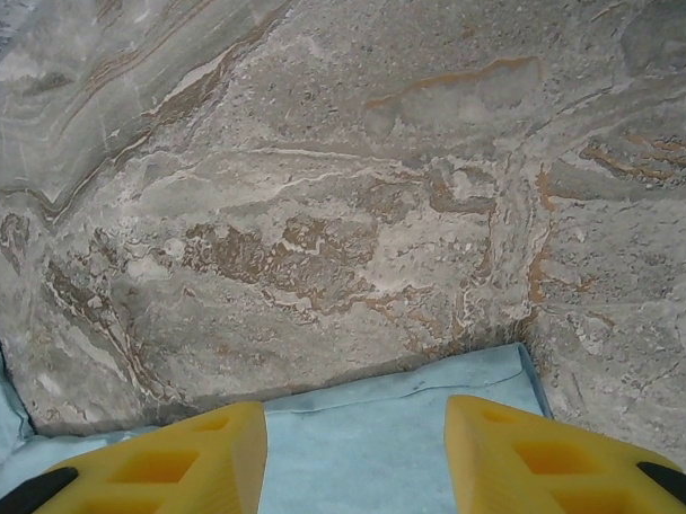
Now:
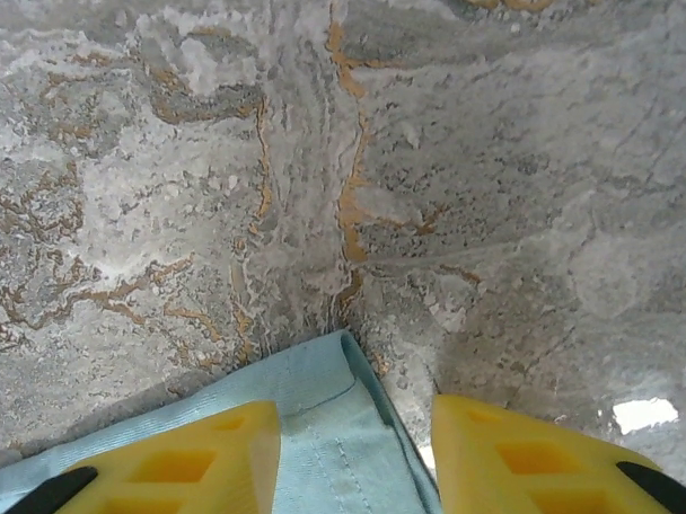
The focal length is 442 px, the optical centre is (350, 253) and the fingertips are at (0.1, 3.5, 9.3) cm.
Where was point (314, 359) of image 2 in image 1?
[500, 357]
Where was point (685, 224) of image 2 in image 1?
out of view
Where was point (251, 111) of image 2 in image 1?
[486, 211]
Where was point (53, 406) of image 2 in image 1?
[321, 364]
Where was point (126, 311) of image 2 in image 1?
[385, 312]
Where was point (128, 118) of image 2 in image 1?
[414, 206]
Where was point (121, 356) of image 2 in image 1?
[373, 339]
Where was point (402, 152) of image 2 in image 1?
[573, 243]
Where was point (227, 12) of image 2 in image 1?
[482, 161]
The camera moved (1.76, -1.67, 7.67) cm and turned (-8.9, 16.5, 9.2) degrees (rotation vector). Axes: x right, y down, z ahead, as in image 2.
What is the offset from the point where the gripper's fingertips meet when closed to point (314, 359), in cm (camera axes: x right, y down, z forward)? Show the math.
In image 1: (500, 357)
Lens distortion: small
Without the rotation = (500, 357) rotated by (8.9, -16.5, -9.2) degrees = (374, 269)
Shift in y = 269 - 359 = -90 px
Pixels from centre = 269 - 253 = 16 px
Depth = (focal length * move down - pixels from centre * move ahead) / shift = (442 * (-1.67) - 16 * 7.67) / (-90) = (-738.14 - 122.72) / (-90) = -860.86 / (-90) = 9.6 cm
Right of the camera = (x - centre x) * depth / focal length = (314 - 350) * 9.6 / 442 = -0.8 cm
Down from the camera = (y - centre y) * depth / focal length = (359 - 253) * 9.6 / 442 = 2.3 cm
Offset = (right, down, depth) - fingertips = (-0.8, 2.3, 9.6) - (0.1, 3.5, 9.3) = (-0.9, -1.2, 0.3) cm
Between the fingers? maybe
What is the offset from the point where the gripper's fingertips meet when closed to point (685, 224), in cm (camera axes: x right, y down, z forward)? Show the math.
In image 1: out of view, so can't triangulate
Depth ~ 7.6 cm
Right of the camera = (x - centre x) * depth / focal length = (685 - 350) * 7.6 / 442 = 5.8 cm
Down from the camera = (y - centre y) * depth / focal length = (224 - 253) * 7.6 / 442 = -0.5 cm
Offset = (right, down, depth) - fingertips = (5.8, -0.5, 7.6) - (0.1, 3.5, 9.3) = (5.7, -4.0, -1.7) cm
Between the fingers? no
